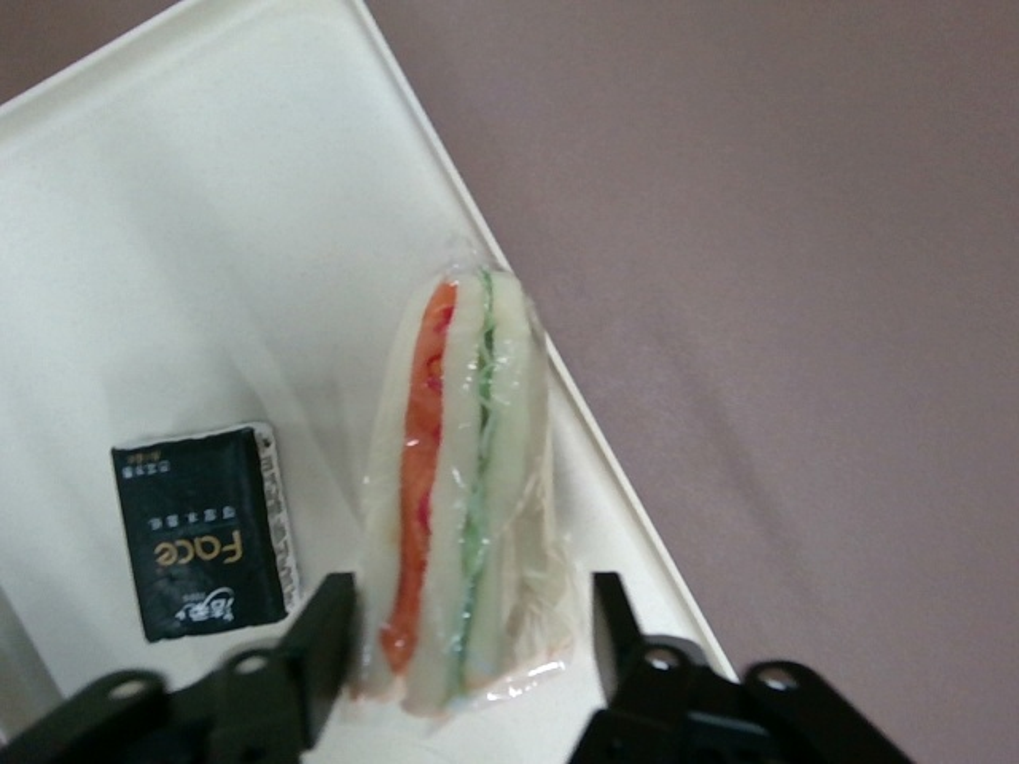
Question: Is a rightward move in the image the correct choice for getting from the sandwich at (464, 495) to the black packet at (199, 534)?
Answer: No

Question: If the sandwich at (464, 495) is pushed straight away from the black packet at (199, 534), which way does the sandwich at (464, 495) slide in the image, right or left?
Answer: Right

